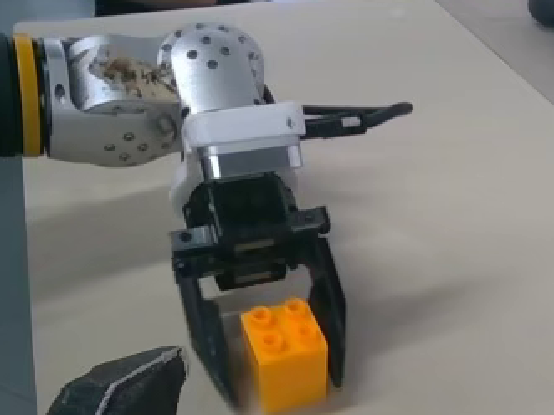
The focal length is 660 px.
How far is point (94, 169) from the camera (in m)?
0.43
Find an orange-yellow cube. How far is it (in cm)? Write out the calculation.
Location: (285, 340)
Edge pixels: (274, 307), (302, 405)
Size in the image = sqrt((302 - 274)^2 + (405 - 307)^2) = 102 px
True size: about 4.6 cm
Depth = focal length * true size / size in the image = 660 * 4.6 / 102 = 29.8 cm
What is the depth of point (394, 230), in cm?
39.6
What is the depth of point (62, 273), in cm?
36.2
